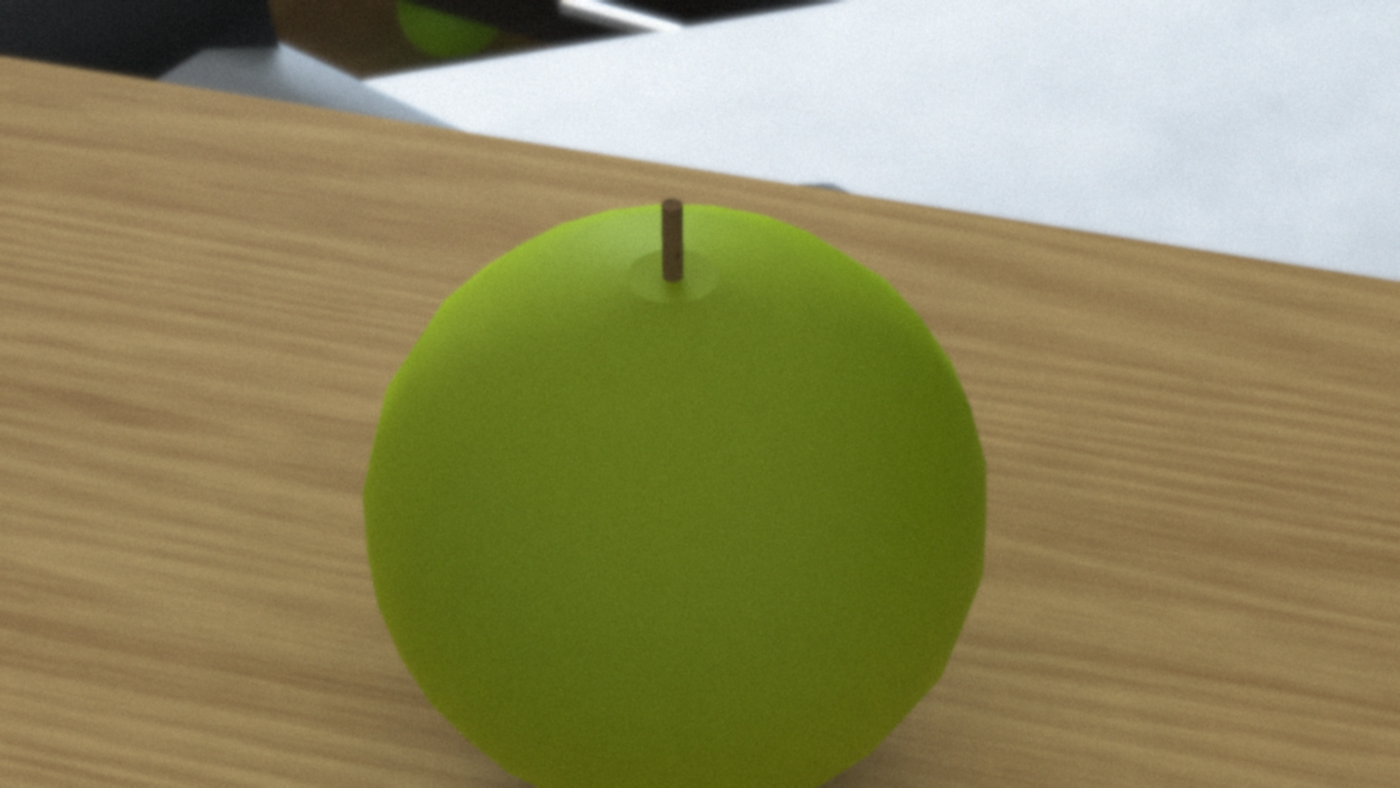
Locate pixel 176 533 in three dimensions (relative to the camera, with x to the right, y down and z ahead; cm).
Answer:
(-7.2, 1.9, 51.5)

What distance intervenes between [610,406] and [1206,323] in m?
0.150

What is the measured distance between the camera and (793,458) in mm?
428

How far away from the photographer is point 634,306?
1.433 ft

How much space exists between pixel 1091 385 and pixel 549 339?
0.128 meters

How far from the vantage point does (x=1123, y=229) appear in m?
1.378

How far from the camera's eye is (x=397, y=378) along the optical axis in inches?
17.94

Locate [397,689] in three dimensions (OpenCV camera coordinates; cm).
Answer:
(-3.9, 3.8, 48.9)

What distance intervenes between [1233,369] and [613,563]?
0.485 ft

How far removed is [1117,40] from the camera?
148.0 centimetres

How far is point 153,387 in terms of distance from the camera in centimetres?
54.1

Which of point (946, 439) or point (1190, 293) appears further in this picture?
point (1190, 293)

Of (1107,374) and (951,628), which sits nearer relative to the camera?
(951,628)

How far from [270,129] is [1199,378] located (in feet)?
0.507

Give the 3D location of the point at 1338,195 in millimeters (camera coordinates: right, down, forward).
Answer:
(237, -74, 1394)

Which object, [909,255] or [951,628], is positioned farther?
[909,255]

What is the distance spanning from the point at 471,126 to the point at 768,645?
1.019m

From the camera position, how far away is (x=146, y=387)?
541 mm

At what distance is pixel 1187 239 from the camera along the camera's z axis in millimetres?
1372

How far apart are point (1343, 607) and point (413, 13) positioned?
5.869 ft

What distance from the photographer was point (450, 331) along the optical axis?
1.468 ft
